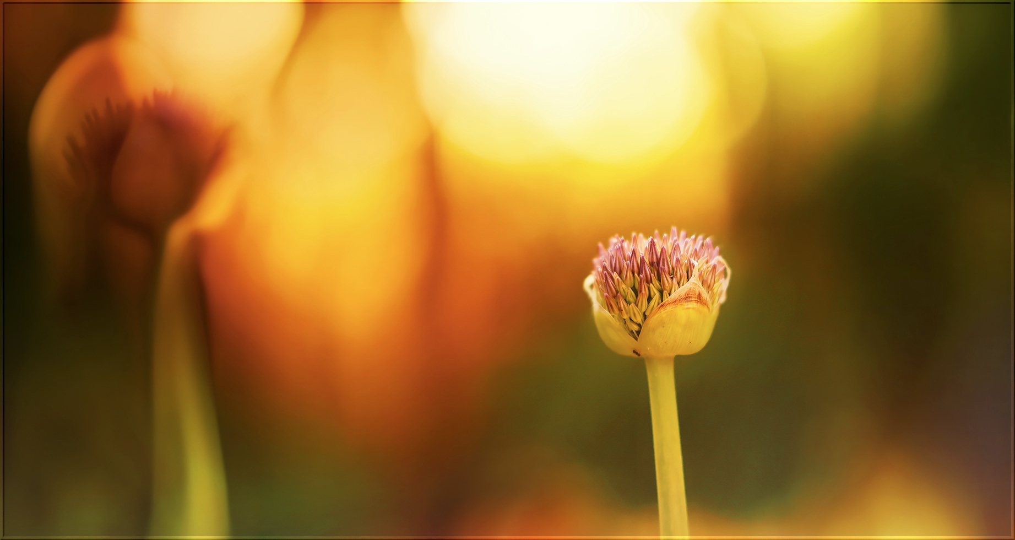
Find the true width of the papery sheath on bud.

approx. 3.8cm

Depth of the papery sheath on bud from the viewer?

approx. 15.4cm

